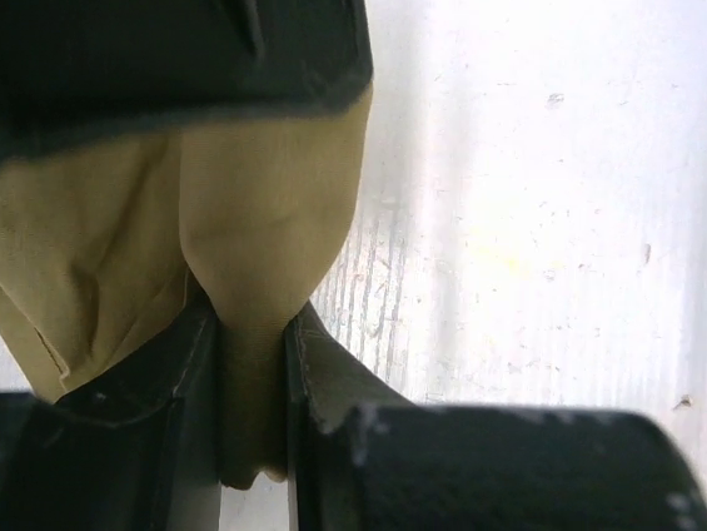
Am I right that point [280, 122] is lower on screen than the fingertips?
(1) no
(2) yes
1
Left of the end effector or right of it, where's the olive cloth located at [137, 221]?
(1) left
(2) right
1
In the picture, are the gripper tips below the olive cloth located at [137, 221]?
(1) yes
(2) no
1
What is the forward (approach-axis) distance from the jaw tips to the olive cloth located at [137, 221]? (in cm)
1.2 cm
